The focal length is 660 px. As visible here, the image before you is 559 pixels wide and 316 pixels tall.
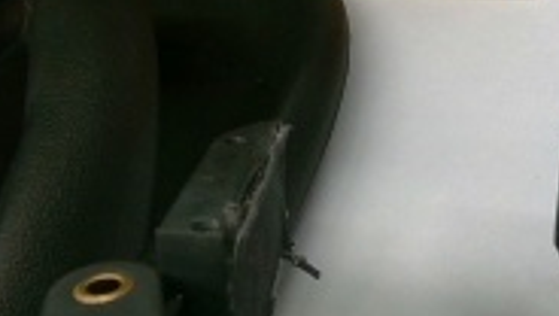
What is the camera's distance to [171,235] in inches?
2.91

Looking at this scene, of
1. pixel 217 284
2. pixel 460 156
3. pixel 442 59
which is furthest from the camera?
pixel 442 59

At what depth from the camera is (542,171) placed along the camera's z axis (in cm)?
15.4

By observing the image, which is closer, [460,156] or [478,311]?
[478,311]

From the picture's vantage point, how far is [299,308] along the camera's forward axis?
5.87 inches

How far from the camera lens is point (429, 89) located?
18.4 centimetres

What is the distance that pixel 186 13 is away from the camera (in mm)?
216

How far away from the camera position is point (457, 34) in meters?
0.196

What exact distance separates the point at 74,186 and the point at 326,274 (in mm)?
61

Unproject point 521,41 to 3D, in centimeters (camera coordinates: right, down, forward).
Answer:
(7.1, -3.5, 18.7)

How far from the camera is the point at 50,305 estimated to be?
0.068m

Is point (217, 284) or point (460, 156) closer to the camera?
point (217, 284)

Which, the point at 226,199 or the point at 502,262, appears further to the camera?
the point at 502,262

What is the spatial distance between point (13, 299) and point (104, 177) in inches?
1.29

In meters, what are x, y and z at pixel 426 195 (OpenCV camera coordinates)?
(0.036, 0.009, 0.159)

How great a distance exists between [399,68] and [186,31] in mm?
68

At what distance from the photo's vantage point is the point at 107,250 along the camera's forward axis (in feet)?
0.387

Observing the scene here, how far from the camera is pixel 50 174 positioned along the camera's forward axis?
11.8cm

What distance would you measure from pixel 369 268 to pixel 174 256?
3.31 inches

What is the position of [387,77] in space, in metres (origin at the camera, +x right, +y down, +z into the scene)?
(0.032, -0.024, 0.192)

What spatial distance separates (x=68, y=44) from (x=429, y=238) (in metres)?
0.089

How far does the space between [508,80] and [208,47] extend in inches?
3.52

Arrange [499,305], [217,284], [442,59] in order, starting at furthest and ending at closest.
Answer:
[442,59], [499,305], [217,284]
